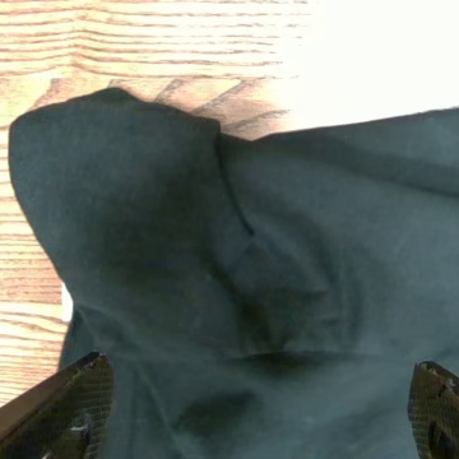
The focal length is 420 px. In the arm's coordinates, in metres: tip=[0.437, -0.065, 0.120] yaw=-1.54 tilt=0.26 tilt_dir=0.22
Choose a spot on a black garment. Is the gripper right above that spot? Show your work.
Black garment: pixel (292, 262)
Going straight down, the gripper lands at: (273, 251)
Offset right in the picture ≈ 0.010 m
Offset up in the picture ≈ -0.005 m
Picture right, in the arm's axes = (cos(yaw), sin(yaw)) = (cos(-1.54), sin(-1.54)) = (0.031, -1.000)
Picture up, in the arm's axes = (-sin(yaw), cos(yaw)) = (1.000, 0.031)
Move = offset right * picture right + offset up * picture up = 0.010 * (0.031, -1.000) + (-0.005) * (1.000, 0.031) = (-0.005, -0.010) m
Goal = tip + move = (0.437, -0.065) + (-0.005, -0.010) = (0.432, -0.075) m
Distance to move = sqrt((-0.005)^2 + (-0.010)^2) = 0.011 m
Lined up (within 0.02 m)? 0.011 < 0.02, so yes
